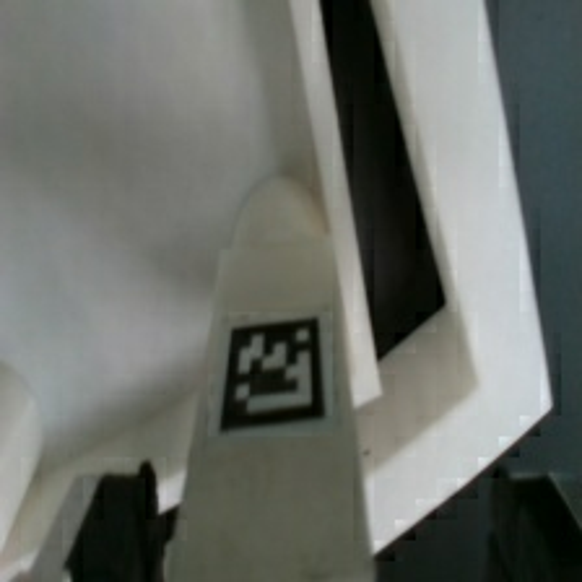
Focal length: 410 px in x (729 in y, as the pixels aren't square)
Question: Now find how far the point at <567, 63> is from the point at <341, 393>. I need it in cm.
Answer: 11.2 cm

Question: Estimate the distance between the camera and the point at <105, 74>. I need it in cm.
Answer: 12.7 cm

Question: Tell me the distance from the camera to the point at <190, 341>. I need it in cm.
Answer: 15.4 cm

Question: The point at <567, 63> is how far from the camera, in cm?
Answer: 13.6 cm

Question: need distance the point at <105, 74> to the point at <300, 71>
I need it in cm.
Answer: 6.0 cm

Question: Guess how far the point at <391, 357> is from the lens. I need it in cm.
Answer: 15.9 cm

